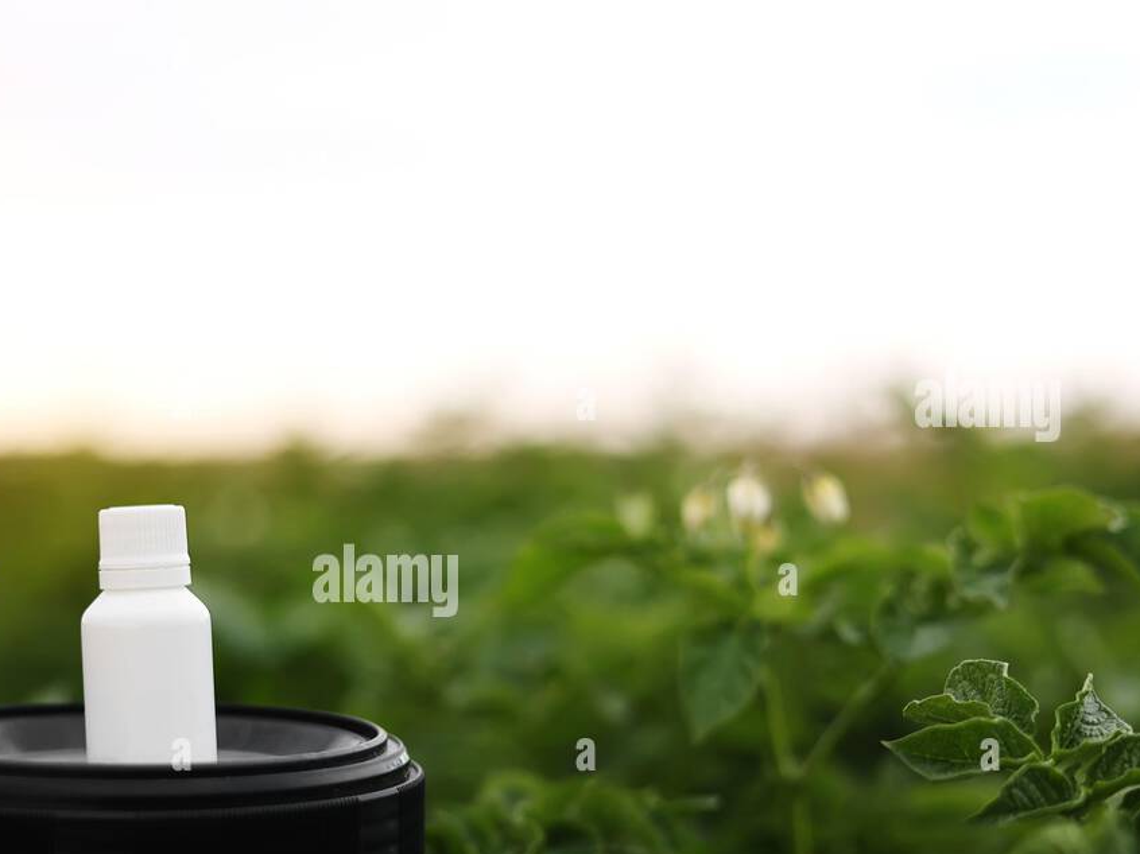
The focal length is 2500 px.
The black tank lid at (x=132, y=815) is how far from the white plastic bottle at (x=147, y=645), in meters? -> 0.068 m.
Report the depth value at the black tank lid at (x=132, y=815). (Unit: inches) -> 25.0 in.
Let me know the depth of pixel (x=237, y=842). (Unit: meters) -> 0.640 m.
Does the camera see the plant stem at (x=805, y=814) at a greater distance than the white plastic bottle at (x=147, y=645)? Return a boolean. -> True
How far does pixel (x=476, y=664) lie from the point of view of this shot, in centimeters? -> 123.7 cm.
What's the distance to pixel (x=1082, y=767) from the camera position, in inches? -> 26.4 in.
